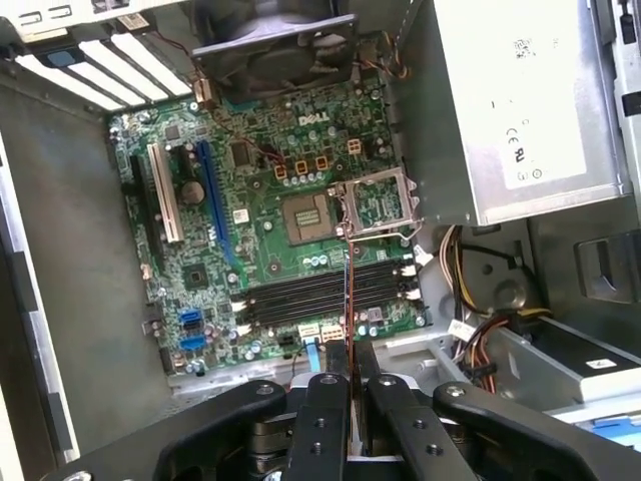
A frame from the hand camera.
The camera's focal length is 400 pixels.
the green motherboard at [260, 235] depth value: 14 in
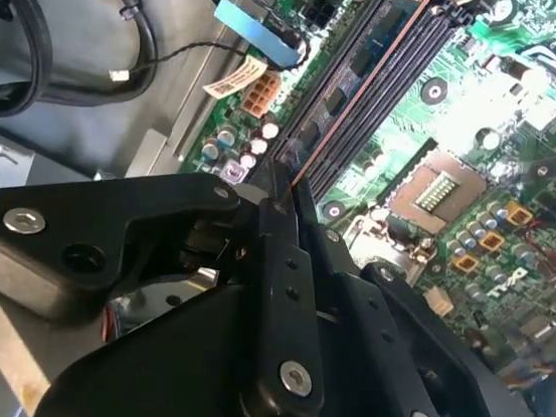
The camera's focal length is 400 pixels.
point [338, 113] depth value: 6 in
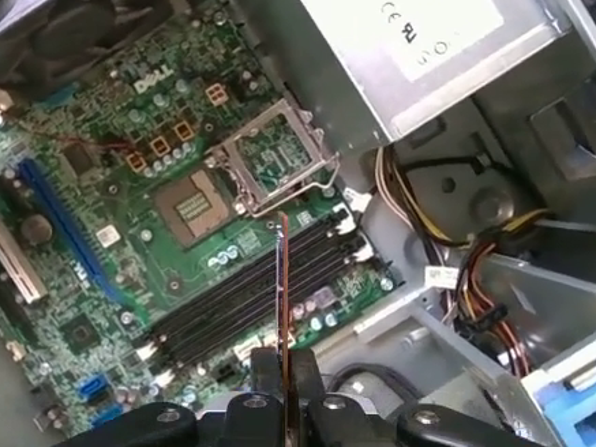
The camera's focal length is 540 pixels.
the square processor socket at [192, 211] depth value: 14 in
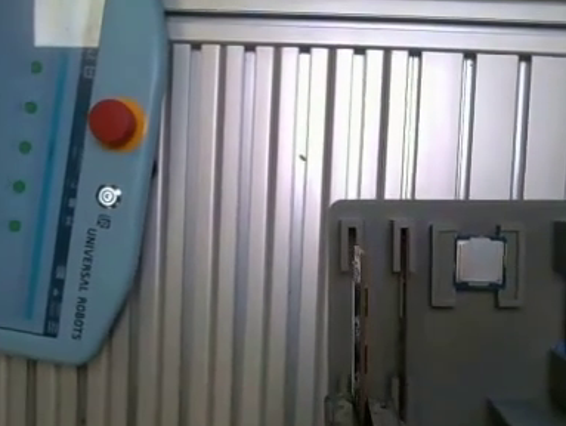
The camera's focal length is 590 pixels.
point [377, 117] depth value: 17 in
